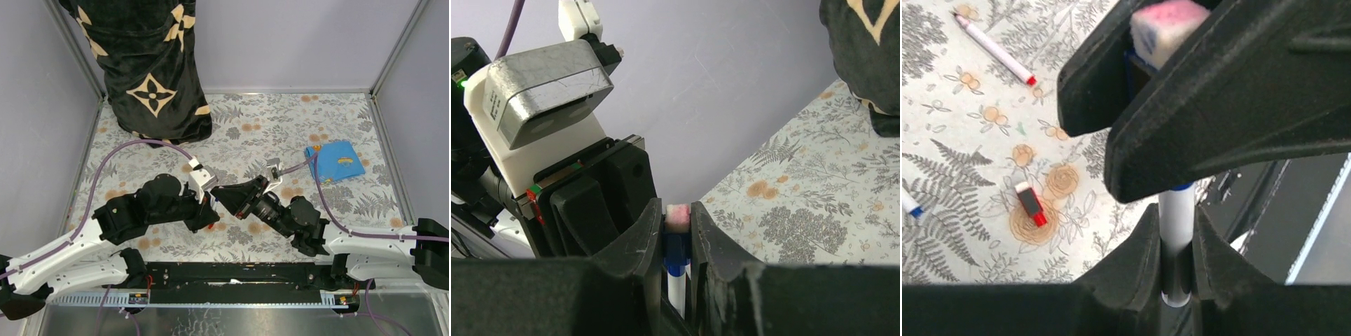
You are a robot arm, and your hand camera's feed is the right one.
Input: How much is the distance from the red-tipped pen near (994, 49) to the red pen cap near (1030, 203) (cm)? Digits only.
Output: 13.7
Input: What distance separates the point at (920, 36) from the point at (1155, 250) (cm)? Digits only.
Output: 33.6
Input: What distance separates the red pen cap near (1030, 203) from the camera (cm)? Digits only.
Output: 33.8
